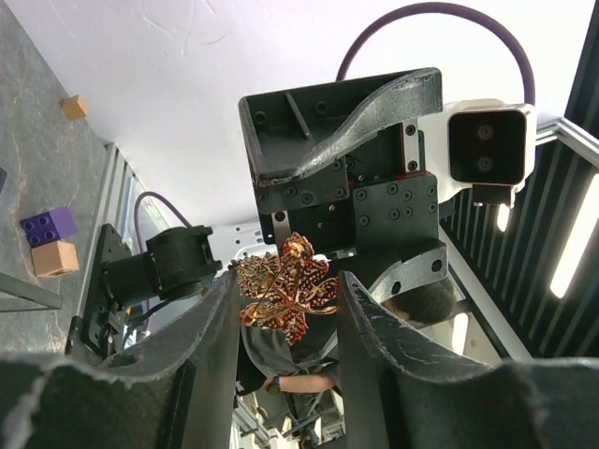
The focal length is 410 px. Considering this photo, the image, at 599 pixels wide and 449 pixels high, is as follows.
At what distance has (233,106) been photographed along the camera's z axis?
719mm

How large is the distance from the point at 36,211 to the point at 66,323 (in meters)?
0.127

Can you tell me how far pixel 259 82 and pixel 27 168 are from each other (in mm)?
390

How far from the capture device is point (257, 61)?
26.48 inches

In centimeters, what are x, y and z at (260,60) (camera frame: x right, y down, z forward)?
(-6.5, -27.3, 67.2)

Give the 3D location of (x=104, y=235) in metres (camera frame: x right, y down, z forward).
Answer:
(-0.276, 0.015, 0.567)

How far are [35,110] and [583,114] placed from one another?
115.06 inches

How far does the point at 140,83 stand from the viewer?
2.143 ft

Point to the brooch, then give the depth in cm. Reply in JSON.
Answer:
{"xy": [284, 291], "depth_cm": 14.9}

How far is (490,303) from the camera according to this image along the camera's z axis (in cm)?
330.2

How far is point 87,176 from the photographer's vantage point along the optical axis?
58.6 centimetres

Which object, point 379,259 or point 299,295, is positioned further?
point 379,259

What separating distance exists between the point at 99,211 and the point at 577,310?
3.204 meters

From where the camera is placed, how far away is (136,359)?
7.1 centimetres

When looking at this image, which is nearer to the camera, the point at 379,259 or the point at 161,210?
the point at 379,259

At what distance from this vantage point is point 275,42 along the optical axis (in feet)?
2.159

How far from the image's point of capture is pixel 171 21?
0.602 meters

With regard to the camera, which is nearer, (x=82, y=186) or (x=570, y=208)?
(x=82, y=186)
